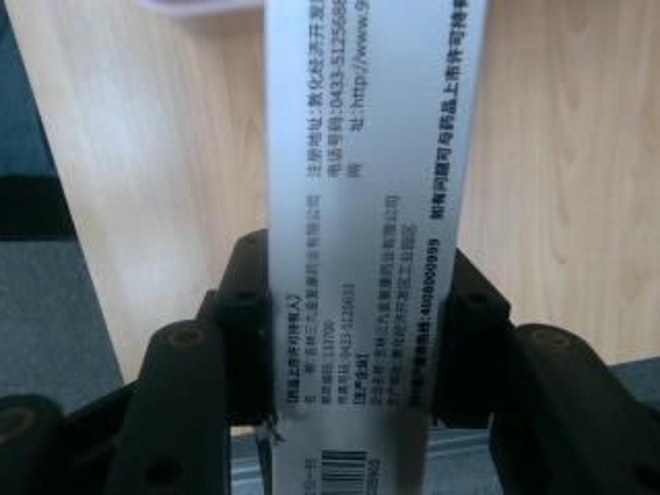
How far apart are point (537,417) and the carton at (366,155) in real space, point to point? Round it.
4 cm

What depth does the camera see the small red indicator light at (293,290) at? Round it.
I don't see the small red indicator light anywhere in the frame.

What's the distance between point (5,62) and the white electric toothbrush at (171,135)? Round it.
This image doesn't seem to have a white electric toothbrush in it.

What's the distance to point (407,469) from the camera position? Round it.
9 cm

